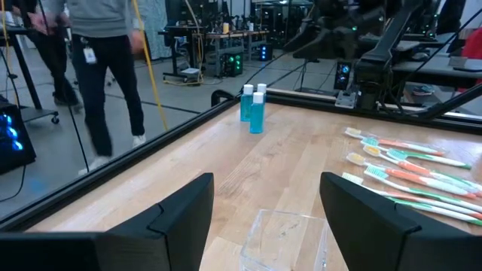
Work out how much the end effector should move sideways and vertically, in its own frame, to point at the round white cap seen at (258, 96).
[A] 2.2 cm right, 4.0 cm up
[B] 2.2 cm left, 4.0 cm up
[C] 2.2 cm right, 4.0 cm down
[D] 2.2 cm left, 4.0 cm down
[C]
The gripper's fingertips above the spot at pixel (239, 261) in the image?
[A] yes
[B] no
[A]
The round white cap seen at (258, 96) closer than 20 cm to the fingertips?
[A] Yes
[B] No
[B]
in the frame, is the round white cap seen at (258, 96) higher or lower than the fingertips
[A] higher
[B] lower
[A]
